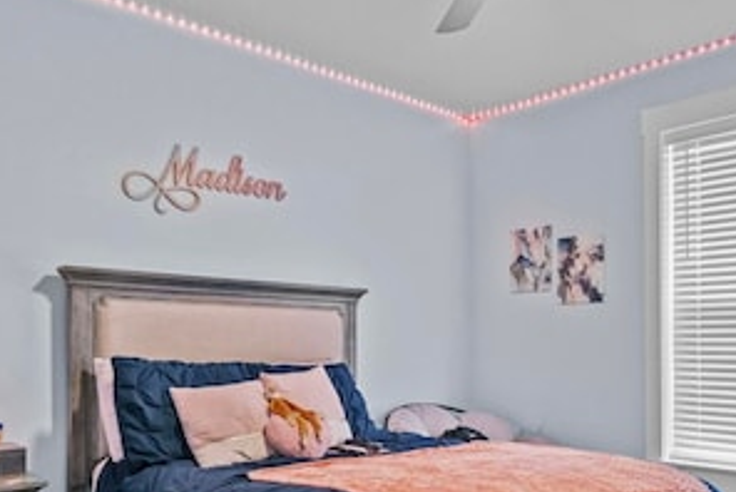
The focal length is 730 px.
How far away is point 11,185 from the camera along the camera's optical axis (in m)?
3.05

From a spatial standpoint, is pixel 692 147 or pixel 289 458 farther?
pixel 692 147

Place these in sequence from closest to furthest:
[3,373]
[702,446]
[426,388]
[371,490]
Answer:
[371,490]
[3,373]
[702,446]
[426,388]

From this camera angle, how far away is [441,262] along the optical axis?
15.8 feet

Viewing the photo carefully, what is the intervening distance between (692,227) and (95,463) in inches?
125

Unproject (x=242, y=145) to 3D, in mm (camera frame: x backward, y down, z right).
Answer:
(-3862, -493, -640)

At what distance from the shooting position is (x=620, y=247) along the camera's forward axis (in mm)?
4170

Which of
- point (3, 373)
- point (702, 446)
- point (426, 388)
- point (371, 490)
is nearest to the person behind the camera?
point (371, 490)

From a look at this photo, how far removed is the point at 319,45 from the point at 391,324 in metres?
1.62

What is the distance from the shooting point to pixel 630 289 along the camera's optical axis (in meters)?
4.09

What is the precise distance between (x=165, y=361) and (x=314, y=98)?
5.89 ft

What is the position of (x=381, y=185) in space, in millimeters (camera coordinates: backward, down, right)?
(-4533, -346, 83)

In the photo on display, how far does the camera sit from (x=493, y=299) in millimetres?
4804

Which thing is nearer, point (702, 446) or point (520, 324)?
point (702, 446)

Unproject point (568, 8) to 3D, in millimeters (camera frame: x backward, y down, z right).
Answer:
(-3507, -1048, 905)

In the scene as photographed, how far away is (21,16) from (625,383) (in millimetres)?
3433

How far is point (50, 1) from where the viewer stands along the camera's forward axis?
3.28 metres

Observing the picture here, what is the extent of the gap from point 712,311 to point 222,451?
2.60 meters

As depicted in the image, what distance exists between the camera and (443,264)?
4842 mm

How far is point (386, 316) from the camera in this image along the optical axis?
444 centimetres

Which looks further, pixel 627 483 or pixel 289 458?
pixel 289 458

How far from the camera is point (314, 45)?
13.0 ft

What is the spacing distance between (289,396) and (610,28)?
91.7 inches
